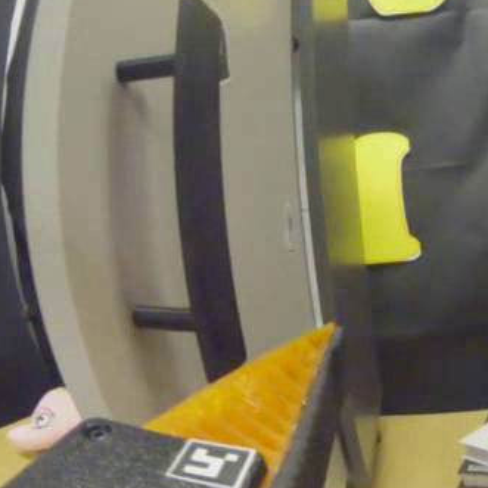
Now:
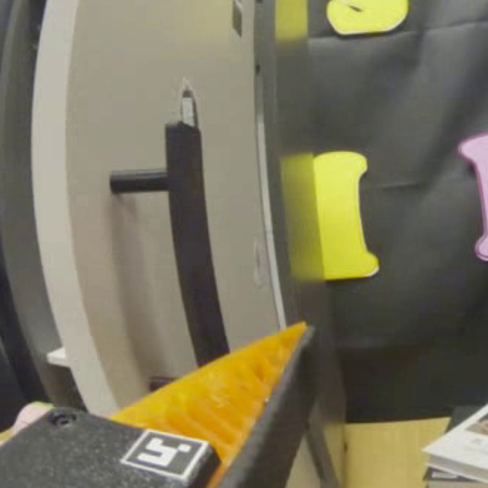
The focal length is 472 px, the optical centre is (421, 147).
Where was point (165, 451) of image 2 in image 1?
on the gripper
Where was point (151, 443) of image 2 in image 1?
on the gripper
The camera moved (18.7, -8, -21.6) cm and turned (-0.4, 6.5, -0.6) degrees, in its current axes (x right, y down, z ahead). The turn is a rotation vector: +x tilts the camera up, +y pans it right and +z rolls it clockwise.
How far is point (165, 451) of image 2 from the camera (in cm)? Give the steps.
In image 1: it moves with the camera, so can't triangulate
Depth by eye ≈ 6.5 cm
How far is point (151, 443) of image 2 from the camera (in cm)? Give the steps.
In image 1: it moves with the camera, so can't triangulate
Depth by eye ≈ 6.6 cm
